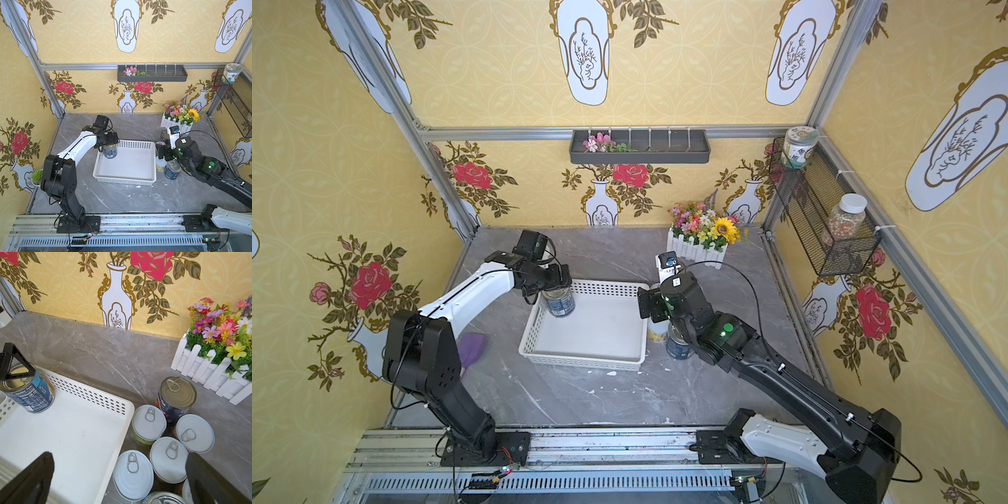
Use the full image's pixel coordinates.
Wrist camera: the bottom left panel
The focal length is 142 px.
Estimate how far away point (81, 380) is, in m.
0.45
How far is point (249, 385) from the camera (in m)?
0.33
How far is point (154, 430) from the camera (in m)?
0.30
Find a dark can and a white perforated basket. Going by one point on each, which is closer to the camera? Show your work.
Dark can: at (177, 393), depth ~ 29.5 cm
White perforated basket: at (85, 391), depth ~ 36.0 cm
Compare the depths: 29.5 < 36.0
Answer: dark can
